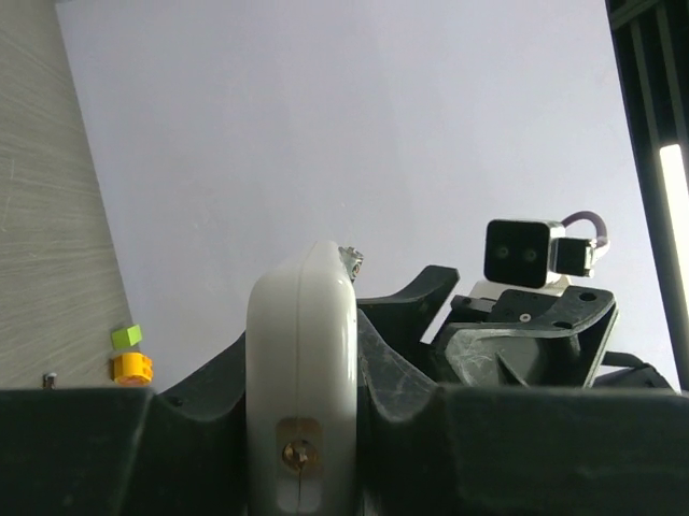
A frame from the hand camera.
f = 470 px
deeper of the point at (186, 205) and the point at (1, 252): the point at (186, 205)
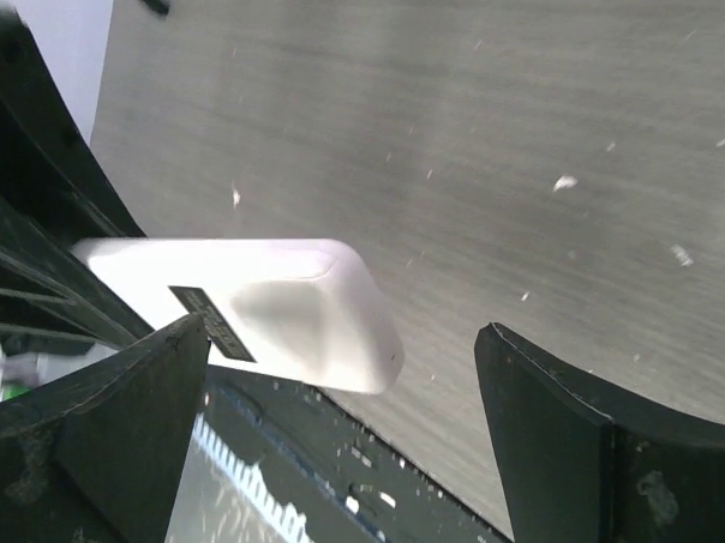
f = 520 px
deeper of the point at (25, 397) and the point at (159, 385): the point at (159, 385)
